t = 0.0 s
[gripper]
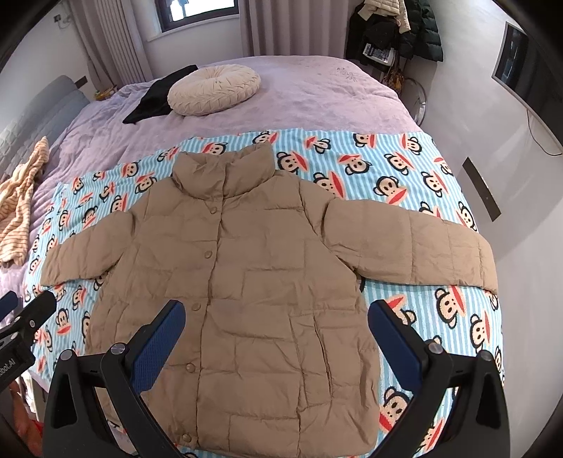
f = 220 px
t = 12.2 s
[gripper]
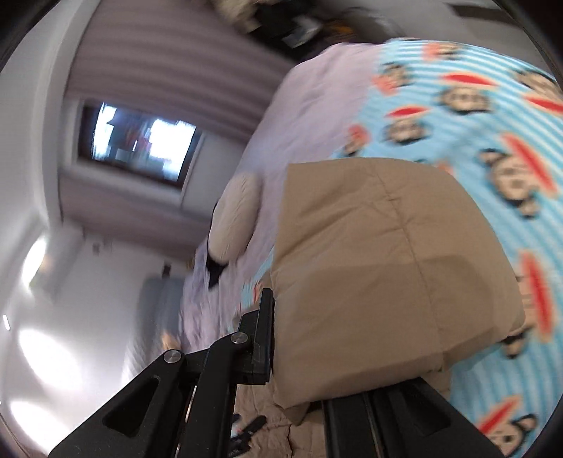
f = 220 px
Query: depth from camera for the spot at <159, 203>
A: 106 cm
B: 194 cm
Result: B
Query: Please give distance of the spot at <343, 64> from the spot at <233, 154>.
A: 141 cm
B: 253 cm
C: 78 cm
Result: A
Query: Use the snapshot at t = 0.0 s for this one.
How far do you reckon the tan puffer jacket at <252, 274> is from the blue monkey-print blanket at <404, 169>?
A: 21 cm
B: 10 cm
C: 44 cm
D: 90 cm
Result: C
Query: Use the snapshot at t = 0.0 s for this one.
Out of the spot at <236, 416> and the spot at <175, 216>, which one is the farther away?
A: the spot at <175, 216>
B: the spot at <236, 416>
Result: A
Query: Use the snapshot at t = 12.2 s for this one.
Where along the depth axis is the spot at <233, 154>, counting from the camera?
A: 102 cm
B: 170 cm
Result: B
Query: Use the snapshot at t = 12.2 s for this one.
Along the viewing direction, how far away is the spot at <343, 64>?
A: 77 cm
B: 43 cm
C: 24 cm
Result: B
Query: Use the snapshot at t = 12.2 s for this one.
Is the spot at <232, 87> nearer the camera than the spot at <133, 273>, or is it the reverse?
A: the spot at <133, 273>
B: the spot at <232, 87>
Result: B
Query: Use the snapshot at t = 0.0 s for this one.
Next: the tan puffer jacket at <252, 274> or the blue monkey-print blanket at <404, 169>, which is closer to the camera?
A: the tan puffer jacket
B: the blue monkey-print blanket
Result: A
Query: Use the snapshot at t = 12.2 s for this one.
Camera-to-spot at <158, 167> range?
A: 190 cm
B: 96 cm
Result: A
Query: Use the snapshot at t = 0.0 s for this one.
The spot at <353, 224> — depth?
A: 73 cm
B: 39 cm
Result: B
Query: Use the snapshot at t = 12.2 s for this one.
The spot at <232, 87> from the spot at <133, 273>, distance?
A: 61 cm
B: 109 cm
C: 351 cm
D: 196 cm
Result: D
